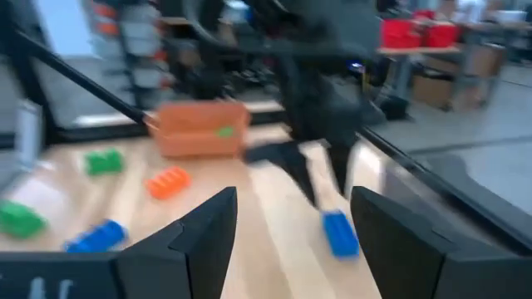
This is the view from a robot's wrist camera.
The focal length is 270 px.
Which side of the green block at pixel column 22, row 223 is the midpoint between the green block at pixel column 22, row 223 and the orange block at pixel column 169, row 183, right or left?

right

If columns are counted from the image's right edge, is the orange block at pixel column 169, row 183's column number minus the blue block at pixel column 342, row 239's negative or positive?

positive

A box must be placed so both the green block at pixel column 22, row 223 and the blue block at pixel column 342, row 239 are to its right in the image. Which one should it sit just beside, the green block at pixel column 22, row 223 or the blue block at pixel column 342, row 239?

the green block

